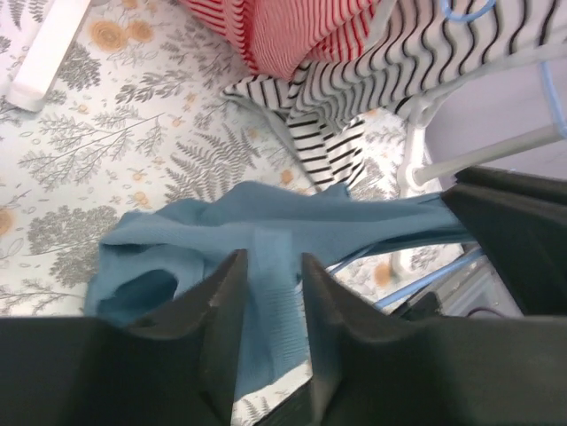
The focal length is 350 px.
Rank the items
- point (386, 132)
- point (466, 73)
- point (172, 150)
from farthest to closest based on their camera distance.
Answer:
point (386, 132) → point (172, 150) → point (466, 73)

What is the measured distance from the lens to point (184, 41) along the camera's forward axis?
46.7 centimetres

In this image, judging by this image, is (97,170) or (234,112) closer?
(97,170)

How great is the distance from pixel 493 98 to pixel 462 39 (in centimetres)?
41.5

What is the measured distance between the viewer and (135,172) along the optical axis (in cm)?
41.5

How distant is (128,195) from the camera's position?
0.41 metres

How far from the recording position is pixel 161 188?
0.43m

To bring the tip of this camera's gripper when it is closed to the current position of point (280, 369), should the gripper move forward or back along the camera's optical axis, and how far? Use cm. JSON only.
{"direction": "forward", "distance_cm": 2.3}

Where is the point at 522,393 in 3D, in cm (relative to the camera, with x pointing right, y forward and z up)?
(2.1, 3.0, -1.5)

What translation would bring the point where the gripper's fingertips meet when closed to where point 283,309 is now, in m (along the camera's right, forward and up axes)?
(0.004, 0.014, -0.026)

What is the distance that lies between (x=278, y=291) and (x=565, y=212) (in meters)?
0.12

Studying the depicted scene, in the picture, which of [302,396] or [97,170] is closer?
[97,170]

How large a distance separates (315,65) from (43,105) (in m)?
0.31

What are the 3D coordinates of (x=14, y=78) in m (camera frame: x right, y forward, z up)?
(-0.267, 0.349, 0.140)

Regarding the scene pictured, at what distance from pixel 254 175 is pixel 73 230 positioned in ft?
0.77

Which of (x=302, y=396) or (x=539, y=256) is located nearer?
(x=539, y=256)

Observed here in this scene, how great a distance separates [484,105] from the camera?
2.046 ft

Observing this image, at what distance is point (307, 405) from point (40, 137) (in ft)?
1.57

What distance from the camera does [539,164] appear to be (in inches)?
23.23

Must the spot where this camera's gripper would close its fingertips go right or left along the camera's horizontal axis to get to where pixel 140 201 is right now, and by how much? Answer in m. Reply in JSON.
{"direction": "left", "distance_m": 0.161}

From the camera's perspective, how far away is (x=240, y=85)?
0.46m

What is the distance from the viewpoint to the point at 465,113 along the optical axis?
0.66 m

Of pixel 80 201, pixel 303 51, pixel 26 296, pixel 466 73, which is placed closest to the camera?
pixel 466 73

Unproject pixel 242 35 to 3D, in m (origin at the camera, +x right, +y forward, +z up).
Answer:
(-0.043, 0.435, 0.226)

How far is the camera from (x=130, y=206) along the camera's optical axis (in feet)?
1.34

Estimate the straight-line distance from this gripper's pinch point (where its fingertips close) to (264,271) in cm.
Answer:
1.8

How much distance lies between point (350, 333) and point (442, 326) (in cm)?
3.2
